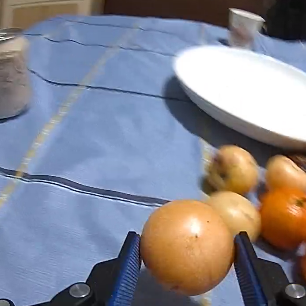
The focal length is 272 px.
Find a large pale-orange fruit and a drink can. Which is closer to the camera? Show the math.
Large pale-orange fruit: pixel (187, 246), depth: about 10.4 cm
Drink can: pixel (3, 74), depth: about 20.9 cm
Compare the depths: 10.4 < 20.9
Answer: large pale-orange fruit
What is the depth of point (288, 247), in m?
0.17
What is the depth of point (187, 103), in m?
0.32
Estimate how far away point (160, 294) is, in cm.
15.0
